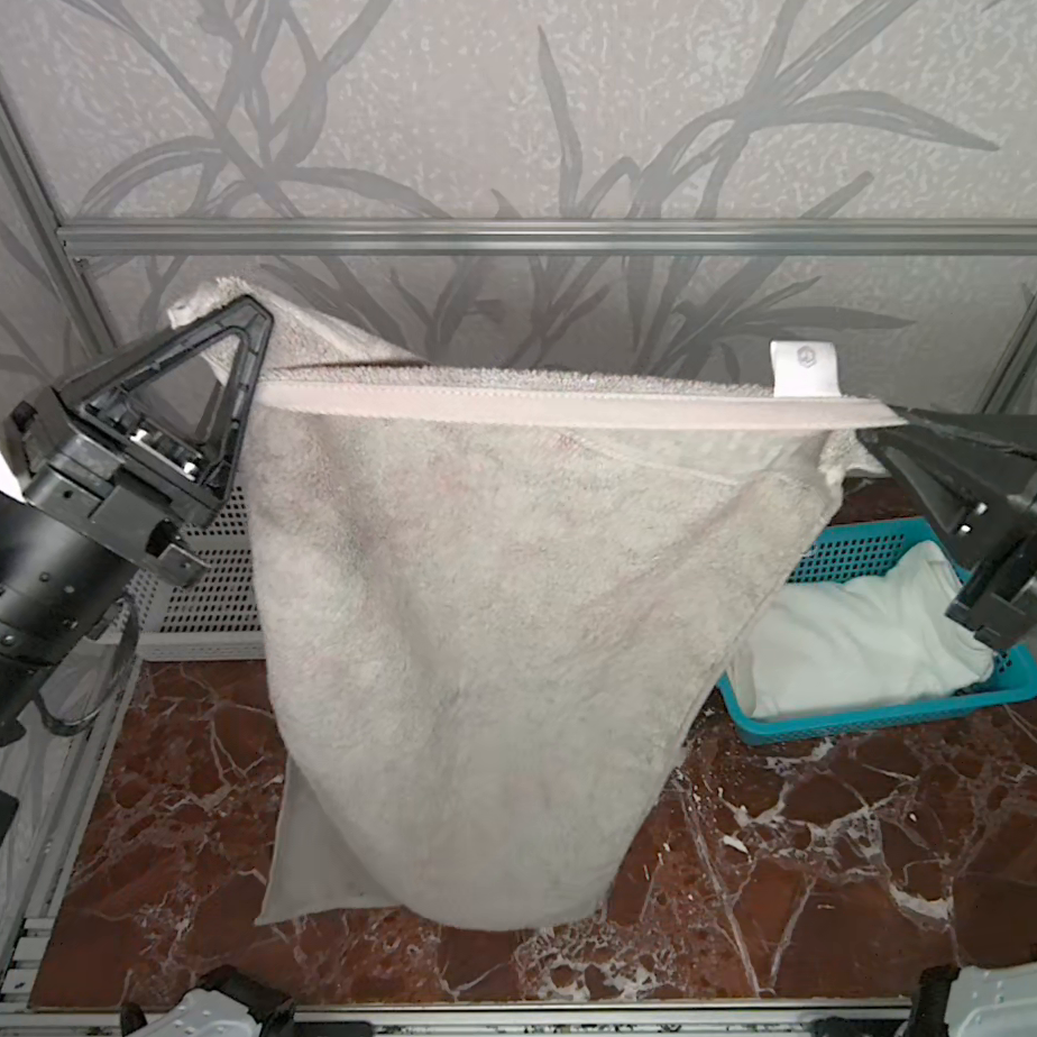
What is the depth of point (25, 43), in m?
0.822
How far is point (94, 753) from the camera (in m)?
0.992
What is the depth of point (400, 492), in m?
0.452
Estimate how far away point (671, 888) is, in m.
0.866
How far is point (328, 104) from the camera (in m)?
0.877
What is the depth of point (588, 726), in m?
0.628
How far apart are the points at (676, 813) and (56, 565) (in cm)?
76.1
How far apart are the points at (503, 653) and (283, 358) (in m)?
0.289
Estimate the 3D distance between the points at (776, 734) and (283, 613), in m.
0.671
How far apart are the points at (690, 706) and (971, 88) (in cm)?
75.3
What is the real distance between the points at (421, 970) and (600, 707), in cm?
39.3
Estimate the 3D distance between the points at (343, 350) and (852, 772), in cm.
82.4
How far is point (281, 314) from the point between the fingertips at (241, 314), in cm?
1.5
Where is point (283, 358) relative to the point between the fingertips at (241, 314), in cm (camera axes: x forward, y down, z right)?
0.9, 1.5, 1.4
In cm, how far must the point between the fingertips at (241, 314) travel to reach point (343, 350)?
4.3
